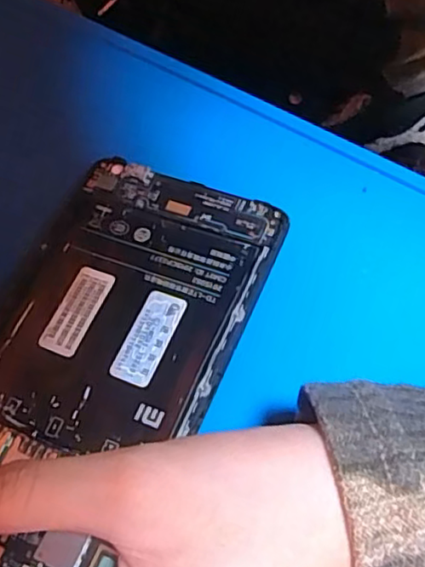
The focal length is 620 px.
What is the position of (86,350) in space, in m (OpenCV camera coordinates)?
(-0.038, 0.020, 0.184)

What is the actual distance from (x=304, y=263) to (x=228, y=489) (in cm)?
10.0

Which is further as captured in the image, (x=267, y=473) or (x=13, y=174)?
(x=13, y=174)

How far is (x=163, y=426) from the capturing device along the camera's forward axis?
0.555ft

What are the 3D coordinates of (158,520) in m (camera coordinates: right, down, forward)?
(-0.012, 0.053, 0.135)

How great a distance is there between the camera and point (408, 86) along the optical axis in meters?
0.377

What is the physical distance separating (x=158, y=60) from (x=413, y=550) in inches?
7.67

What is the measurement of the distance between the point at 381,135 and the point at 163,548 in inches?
12.48

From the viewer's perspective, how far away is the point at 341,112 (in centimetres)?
36.6

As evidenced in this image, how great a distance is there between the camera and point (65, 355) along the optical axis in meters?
0.184

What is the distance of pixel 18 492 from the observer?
0.466ft

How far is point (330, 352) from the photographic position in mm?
208

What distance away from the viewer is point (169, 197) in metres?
0.210

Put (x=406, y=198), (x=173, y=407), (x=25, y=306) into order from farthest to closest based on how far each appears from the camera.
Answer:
1. (x=406, y=198)
2. (x=25, y=306)
3. (x=173, y=407)

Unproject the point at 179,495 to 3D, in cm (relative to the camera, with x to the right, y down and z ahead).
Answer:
(-0.8, 4.8, 13.7)

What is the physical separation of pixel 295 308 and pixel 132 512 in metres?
0.100

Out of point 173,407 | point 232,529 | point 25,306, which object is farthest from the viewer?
point 25,306

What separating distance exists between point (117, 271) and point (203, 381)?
0.158 ft

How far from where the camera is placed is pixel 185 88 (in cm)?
24.4

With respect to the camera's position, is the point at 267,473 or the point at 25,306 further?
the point at 25,306

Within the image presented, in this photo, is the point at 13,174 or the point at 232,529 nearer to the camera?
the point at 232,529

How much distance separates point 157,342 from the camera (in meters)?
0.183
